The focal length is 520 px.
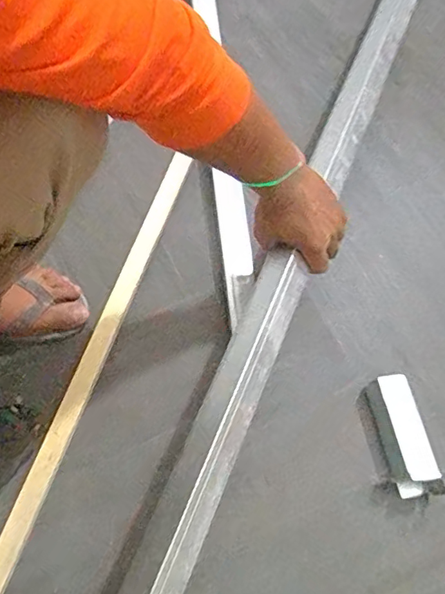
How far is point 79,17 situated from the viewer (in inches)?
11.20

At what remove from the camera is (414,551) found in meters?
0.617

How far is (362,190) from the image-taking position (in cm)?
82.3

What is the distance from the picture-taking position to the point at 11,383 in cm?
61.0

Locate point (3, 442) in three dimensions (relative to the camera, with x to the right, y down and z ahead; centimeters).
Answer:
(-26.4, 17.4, 59.0)

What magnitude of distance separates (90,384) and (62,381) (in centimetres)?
3.7

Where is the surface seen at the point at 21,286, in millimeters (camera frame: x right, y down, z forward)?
(-262, -13, 644)

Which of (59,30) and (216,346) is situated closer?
(59,30)

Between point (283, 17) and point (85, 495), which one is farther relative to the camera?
point (283, 17)

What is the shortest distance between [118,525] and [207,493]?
0.497 feet

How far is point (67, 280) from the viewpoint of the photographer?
0.682 meters

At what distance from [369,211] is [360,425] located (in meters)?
0.325

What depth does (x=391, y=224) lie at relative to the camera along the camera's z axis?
80.1cm

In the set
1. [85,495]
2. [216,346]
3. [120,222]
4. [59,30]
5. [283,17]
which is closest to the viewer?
[59,30]

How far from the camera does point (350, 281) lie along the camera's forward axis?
75.0 centimetres

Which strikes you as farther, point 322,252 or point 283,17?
point 283,17

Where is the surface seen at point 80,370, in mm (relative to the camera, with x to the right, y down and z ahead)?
(-183, 94, 641)

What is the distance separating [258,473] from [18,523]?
0.951 feet

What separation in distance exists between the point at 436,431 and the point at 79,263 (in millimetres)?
530

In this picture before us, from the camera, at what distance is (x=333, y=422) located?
670 mm

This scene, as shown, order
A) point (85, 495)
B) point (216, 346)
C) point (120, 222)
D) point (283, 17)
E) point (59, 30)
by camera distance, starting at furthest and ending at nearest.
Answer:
point (283, 17) > point (120, 222) > point (216, 346) > point (85, 495) > point (59, 30)

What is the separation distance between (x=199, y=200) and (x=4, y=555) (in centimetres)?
52.2

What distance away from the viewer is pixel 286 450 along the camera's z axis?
0.657m
